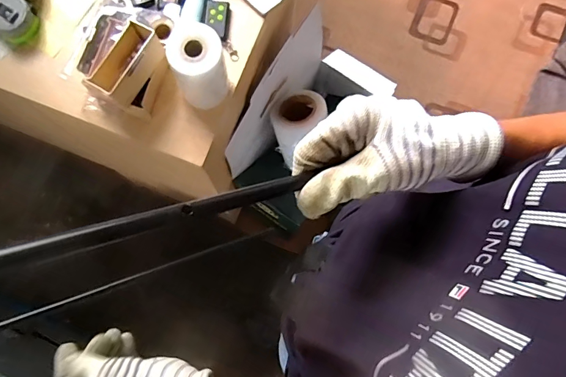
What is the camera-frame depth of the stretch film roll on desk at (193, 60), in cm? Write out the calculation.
Edge pixels: (189, 20), (206, 110)
Physical size across the view ≈ 13.1 cm
Apparent size = √((206 − 189)² + (110 − 20)²) = 92 px
Focal length ≈ 380 px
Depth = focal length × physical size / apparent size = 380 × 13.1 / 92 = 54.1 cm
